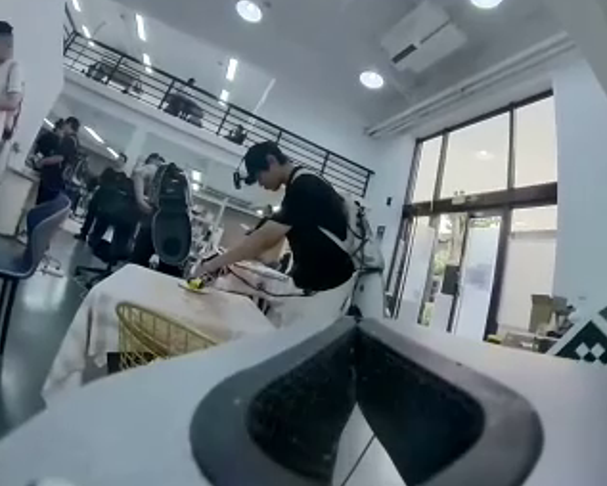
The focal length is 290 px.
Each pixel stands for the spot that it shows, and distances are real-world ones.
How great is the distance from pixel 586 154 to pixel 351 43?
4.794 metres

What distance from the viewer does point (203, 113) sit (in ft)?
18.994

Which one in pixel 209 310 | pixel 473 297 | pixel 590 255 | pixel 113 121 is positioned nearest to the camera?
pixel 209 310

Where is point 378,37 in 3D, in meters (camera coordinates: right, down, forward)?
(1.377, -4.001, 4.608)

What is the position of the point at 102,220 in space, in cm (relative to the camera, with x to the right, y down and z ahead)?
(-204.7, -14.5, 274.7)

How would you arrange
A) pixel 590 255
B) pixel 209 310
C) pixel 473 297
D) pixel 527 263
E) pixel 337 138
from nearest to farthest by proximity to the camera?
pixel 209 310, pixel 590 255, pixel 527 263, pixel 473 297, pixel 337 138

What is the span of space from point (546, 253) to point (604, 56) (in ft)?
9.891

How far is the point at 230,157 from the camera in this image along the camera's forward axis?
5.613m

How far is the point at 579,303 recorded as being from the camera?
2390mm

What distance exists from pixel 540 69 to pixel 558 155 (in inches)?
67.59

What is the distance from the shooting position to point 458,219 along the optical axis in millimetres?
4620

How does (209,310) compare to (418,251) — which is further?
(418,251)

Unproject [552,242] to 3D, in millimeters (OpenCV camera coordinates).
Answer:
(3285, 141, 3076)

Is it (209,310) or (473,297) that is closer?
(209,310)

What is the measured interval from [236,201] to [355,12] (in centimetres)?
452.7

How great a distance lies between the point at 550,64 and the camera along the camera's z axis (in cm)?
294.1

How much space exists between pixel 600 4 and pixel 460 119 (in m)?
4.692

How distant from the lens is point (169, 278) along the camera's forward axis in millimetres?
1376

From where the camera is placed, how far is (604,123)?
87.46 inches

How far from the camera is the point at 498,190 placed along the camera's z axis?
3936 mm

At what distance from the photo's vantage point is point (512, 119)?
12.746 ft

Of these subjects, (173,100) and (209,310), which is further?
(173,100)

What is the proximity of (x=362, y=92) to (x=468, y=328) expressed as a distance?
556.9cm
